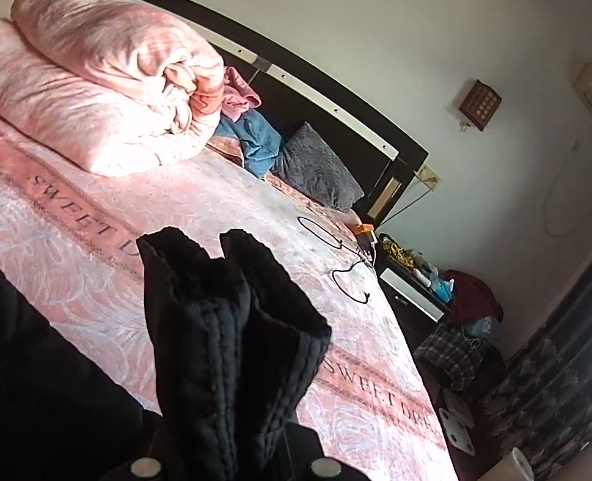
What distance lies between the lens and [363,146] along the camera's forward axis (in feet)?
6.426

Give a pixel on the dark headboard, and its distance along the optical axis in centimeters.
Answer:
(330, 94), 189.0 centimeters

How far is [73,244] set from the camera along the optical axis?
1.489ft

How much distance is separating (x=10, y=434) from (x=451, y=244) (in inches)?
92.56

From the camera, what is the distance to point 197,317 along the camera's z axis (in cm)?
7.0

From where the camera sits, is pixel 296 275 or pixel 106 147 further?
pixel 296 275

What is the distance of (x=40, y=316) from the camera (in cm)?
28.1

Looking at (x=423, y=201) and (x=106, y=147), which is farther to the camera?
(x=423, y=201)

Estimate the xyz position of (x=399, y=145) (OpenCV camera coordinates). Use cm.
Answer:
(58.1, -53.6, 199.5)

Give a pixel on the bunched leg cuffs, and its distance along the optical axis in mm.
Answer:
[225,332], 73 mm

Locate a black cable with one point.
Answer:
[335, 279]

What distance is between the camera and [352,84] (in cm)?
190.3

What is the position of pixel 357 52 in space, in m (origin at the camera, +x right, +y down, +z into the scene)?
(0.366, -1.030, 1.847)

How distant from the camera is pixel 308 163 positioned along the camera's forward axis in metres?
1.744

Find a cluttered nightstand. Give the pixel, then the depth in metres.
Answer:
(415, 289), 1.900 metres

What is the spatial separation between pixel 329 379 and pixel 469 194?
6.269 ft

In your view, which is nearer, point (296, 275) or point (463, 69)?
point (296, 275)

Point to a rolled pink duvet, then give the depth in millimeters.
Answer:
[102,80], 674 millimeters

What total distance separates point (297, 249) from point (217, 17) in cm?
143.9

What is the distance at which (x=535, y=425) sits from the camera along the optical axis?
1.826 meters

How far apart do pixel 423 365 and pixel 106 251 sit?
210.3 cm

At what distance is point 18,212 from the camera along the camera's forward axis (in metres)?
0.427
